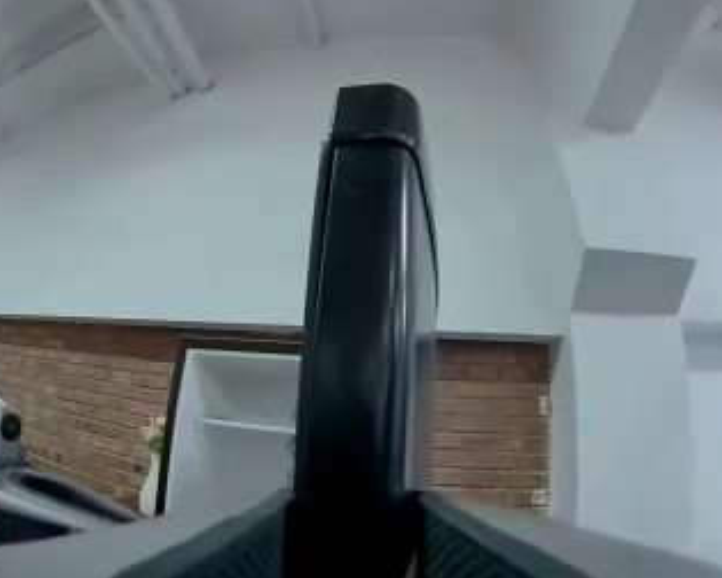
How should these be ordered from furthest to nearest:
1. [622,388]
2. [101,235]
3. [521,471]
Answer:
[101,235]
[521,471]
[622,388]

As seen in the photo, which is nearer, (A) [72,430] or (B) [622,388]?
(B) [622,388]

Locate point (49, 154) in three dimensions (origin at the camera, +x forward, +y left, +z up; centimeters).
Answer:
(194.1, 223.8, 102.4)

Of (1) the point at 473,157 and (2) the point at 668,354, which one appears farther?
(1) the point at 473,157

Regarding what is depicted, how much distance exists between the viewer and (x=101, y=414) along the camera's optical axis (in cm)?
128.3

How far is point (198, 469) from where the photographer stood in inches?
22.37

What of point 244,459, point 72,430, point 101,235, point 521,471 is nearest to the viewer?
point 244,459

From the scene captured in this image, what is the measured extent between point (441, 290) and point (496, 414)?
0.471 meters

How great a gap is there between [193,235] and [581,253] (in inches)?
57.06

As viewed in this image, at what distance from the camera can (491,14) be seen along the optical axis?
163.1 cm

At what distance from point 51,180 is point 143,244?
123.1 cm

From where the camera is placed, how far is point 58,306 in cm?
138.9

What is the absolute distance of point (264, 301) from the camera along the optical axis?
123.0 cm

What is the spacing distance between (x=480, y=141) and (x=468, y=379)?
3.222ft

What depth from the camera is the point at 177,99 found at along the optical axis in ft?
6.025

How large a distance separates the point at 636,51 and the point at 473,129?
0.715 meters

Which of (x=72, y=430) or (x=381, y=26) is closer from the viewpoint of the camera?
(x=72, y=430)

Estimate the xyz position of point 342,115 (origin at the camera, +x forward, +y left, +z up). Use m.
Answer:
(0.124, 0.007, 0.065)

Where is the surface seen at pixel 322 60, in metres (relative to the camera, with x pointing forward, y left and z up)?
(1.766, 0.212, 1.276)

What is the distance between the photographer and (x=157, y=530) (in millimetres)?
62

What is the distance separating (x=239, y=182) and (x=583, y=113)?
1.409 m

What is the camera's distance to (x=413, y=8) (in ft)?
5.426

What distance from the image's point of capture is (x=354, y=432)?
0.093 meters
